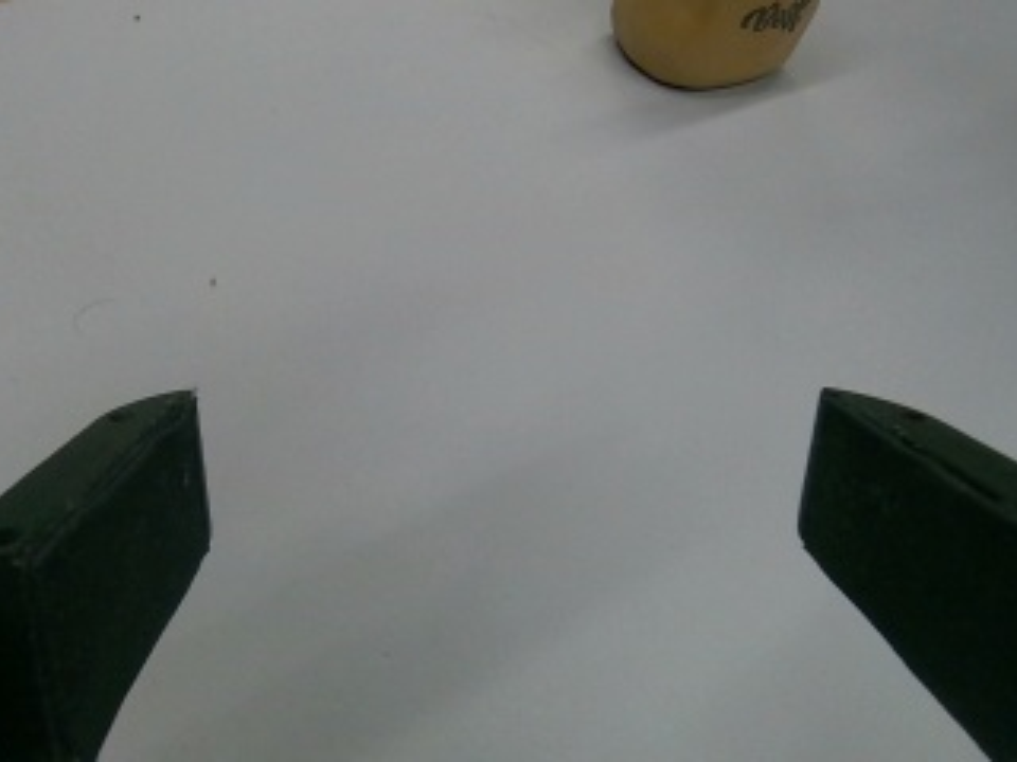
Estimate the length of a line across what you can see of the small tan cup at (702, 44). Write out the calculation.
Real size ≈ 7.1 cm
Endpoints: (621, 44), (792, 44)
Apparent size = 792 − 621 = 171 px
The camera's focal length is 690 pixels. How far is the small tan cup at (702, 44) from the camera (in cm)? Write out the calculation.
Depth = focal length × real size / apparent size = 690 × 7.1 / 171 = 28.6 cm
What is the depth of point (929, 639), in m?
0.08
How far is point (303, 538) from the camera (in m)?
0.17
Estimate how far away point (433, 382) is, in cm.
19.9
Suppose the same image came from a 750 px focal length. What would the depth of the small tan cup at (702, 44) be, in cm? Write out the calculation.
Depth = focal length × real size / apparent size = 750 × 7.1 / 171 = 31.1 cm
